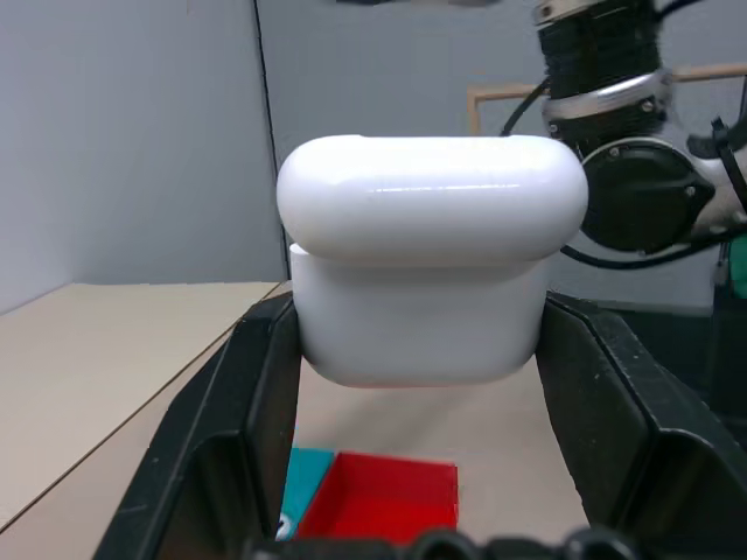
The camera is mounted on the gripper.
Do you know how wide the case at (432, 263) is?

Somewhere near 45 mm.

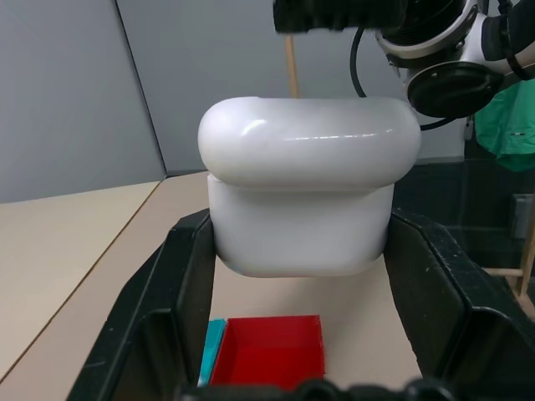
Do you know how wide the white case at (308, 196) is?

Somewhere near 47 mm.

